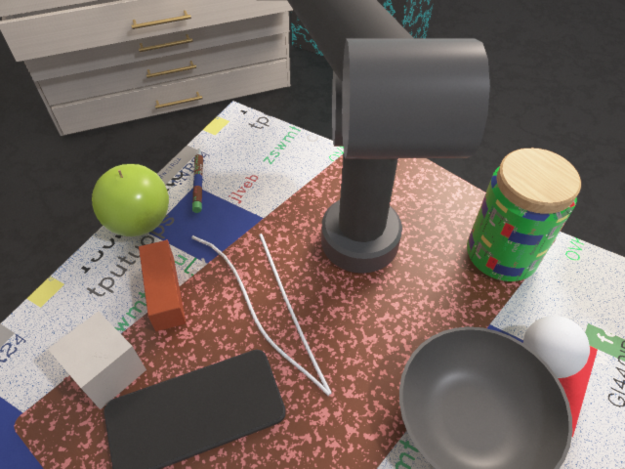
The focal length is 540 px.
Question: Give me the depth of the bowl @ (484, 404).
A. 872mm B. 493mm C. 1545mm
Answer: B.

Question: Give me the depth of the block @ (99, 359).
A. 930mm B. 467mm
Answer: B.

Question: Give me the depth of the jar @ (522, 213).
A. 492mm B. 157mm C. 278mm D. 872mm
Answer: A.

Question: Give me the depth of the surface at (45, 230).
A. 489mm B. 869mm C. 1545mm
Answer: C.

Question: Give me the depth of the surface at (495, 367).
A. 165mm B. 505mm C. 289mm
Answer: B.

